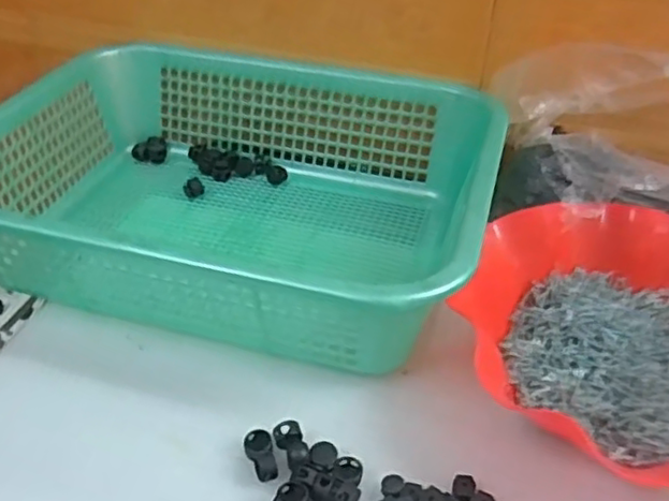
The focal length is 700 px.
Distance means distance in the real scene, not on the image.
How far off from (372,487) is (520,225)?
0.217 meters

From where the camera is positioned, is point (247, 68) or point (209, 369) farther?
point (247, 68)

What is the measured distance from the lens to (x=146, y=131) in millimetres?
692

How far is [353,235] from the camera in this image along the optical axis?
1.940 ft

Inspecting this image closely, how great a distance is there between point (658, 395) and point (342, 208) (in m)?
0.299

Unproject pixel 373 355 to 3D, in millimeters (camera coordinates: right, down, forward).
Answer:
(24, 67, 440)

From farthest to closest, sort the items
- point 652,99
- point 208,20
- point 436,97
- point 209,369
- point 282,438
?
1. point 208,20
2. point 436,97
3. point 652,99
4. point 209,369
5. point 282,438

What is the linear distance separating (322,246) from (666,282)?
0.257 metres

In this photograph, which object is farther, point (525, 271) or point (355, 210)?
point (355, 210)

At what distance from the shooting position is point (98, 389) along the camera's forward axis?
450 millimetres

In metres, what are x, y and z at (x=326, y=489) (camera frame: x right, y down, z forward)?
(-0.004, 0.133, 0.386)

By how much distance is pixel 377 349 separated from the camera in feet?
1.433

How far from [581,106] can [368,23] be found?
0.633ft

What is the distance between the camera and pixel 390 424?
1.437ft

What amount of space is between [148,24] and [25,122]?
0.174 m

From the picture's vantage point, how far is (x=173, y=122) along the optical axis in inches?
27.28

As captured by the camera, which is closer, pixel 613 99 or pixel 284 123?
pixel 613 99

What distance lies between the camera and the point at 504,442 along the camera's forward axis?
1.401ft

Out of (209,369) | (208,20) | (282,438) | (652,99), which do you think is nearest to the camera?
(282,438)

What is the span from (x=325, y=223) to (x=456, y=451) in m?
0.246

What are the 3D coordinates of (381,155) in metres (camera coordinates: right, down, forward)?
(0.043, -0.087, 0.641)

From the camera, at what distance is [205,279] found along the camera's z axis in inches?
17.01

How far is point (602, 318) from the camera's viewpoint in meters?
0.473
